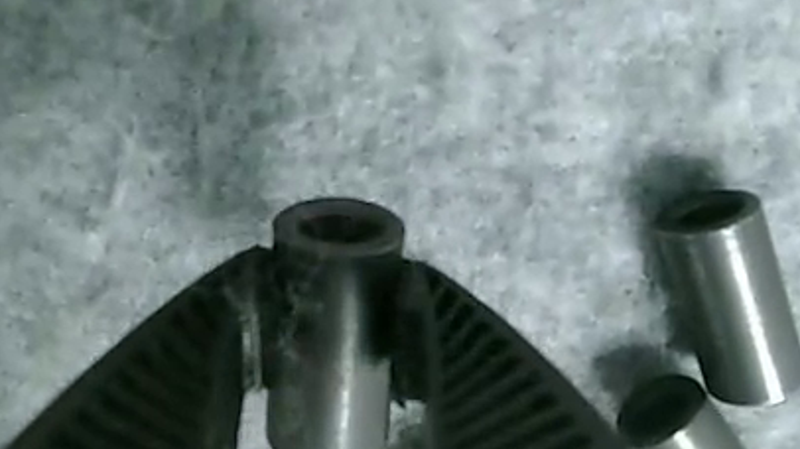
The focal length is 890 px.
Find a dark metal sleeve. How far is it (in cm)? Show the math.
Pixel: (716, 243)
Edges: (700, 193), (763, 404)
Size in pixels = sqrt((763 - 700)**2 + (404 - 193)**2) = 220 px
Physical size ~ 3.7 cm
Depth = focal length * physical size / size in pixels = 890 * 3.7 / 220 = 15.0 cm
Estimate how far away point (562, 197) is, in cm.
16.1
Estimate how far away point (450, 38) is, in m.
0.156
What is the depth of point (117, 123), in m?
0.162
